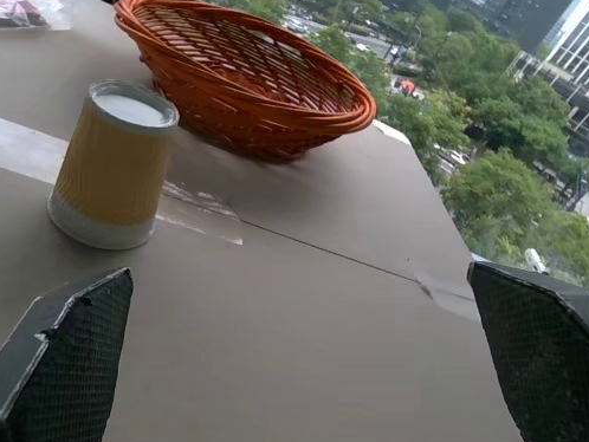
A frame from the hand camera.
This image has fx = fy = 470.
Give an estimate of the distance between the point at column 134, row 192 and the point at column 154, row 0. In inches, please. ~12.6 inches
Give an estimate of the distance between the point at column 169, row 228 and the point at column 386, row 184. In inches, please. ~13.1 inches
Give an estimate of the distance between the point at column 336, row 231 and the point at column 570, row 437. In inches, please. ~13.3 inches
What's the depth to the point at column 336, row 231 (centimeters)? ~41.0 centimeters
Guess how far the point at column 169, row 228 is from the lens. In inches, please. ~11.7 inches
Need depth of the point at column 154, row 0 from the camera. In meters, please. ~0.479 meters
